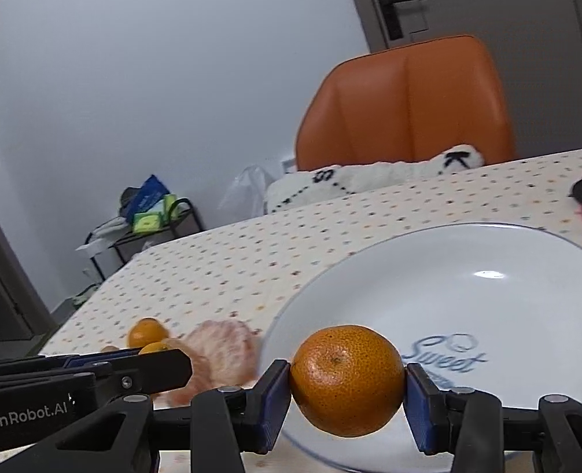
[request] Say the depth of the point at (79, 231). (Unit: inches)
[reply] approx. 94.9 in
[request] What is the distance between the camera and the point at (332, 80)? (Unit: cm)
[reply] approx. 90.1 cm
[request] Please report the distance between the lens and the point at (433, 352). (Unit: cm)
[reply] approx. 24.3 cm
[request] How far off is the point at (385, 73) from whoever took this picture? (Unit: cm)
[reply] approx. 82.9 cm
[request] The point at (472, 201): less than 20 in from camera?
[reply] yes
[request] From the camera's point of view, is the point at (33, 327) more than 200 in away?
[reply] no
